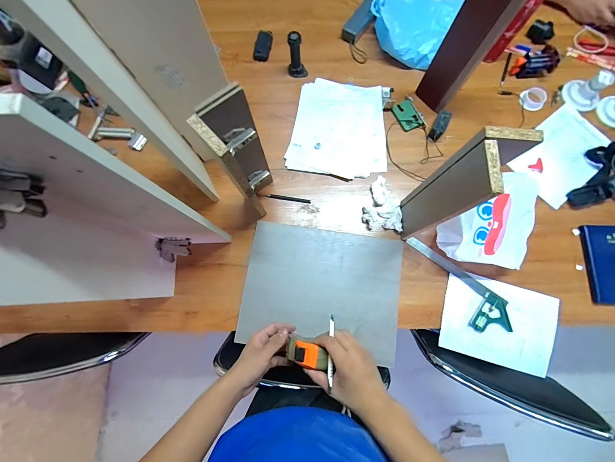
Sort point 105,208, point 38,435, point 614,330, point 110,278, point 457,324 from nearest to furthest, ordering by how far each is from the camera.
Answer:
point 105,208
point 110,278
point 457,324
point 38,435
point 614,330

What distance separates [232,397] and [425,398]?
118.7 cm

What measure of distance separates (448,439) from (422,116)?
1.435 meters

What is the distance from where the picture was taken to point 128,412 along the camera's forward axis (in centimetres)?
128.8

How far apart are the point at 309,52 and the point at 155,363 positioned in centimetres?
153.8

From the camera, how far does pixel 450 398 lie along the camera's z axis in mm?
1247

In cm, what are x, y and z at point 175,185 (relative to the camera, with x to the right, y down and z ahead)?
(-38.1, -13.0, 77.1)

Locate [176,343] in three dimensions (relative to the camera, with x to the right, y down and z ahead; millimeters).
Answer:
(-681, 581, 1387)

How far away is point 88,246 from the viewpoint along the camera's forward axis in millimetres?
472

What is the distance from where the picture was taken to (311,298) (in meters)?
0.709

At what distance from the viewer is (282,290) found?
28.04 inches

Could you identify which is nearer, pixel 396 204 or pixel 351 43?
pixel 396 204

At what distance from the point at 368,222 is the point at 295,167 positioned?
0.270m

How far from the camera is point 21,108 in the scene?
0.205m

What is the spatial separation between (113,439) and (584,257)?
6.434 ft

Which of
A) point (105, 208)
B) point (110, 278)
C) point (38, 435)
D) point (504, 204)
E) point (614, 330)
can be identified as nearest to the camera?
point (105, 208)

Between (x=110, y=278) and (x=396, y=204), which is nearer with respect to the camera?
(x=110, y=278)

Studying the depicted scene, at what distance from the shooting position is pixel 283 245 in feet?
2.377

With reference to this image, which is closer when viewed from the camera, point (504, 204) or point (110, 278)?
point (110, 278)

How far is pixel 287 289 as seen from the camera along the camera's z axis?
714 millimetres

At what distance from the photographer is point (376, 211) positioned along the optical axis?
2.518 feet

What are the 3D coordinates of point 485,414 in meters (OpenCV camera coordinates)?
(0.832, 0.859, 1.252)

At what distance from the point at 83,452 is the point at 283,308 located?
1295mm
